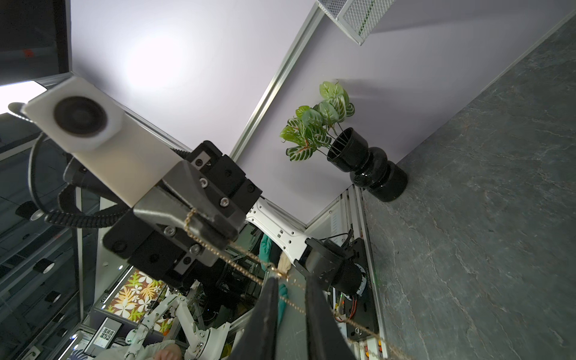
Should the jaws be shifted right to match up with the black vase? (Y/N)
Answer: Y
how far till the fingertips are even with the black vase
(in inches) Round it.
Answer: 14
